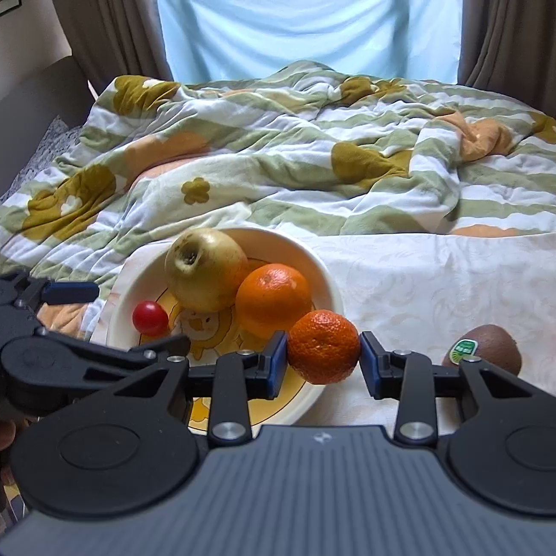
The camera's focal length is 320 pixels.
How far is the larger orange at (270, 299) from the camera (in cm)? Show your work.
Physical span ≈ 5.8 cm
Opposite edges: (241, 326), (300, 273)
Span in the image = √((300 - 241)² + (326 - 273)²) = 79 px
Depth = focal length · physical span / span in the image = 320 · 5.8 / 79 = 23.5 cm
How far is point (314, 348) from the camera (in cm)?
11.9
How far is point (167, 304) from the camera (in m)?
0.267
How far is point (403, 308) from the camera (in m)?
0.256
